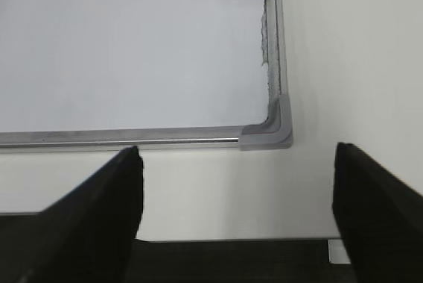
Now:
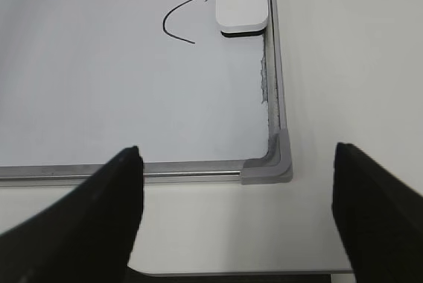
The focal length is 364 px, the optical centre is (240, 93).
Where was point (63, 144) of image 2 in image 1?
[54, 108]
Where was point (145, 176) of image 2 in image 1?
[141, 144]
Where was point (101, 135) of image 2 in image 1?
[93, 99]
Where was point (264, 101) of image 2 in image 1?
[264, 62]
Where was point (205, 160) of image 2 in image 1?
[202, 125]
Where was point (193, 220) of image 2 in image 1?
[190, 187]
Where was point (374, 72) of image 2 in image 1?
[383, 30]
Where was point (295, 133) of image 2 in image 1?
[296, 97]
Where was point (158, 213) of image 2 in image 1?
[155, 179]
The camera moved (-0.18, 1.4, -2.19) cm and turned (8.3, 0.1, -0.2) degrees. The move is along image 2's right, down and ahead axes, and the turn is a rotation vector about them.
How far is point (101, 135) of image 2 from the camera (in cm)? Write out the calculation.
Match in image 1: (93, 99)
Lens distortion: small
With the camera's turn undone = (93, 99) rotated by (-8.3, -0.1, 0.2) degrees = (90, 152)
Shift in y = 152 − 135 = 17 px
Pixels from centre = 152 − 93 = 59 px
Depth = (focal length × move down − pixels from centre × move ahead) / shift = (364 × 1.4 − 59 × (-2.19)) / 17 = (509.6 − (-129.21)) / 17 = 638.81 / 17 = 37.6 cm
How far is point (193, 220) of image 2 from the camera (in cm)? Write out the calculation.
Match in image 1: (190, 187)
Lens distortion: small
With the camera's turn undone = (190, 187) rotated by (-8.3, -0.1, 0.2) degrees = (186, 246)
Shift in y = 246 − 220 = 26 px
Pixels from centre = 246 − 93 = 153 px
Depth = (focal length × move down − pixels from centre × move ahead) / shift = (364 × 1.4 − 153 × (-2.19)) / 26 = (509.6 − (-335.07)) / 26 = 844.67 / 26 = 32.5 cm
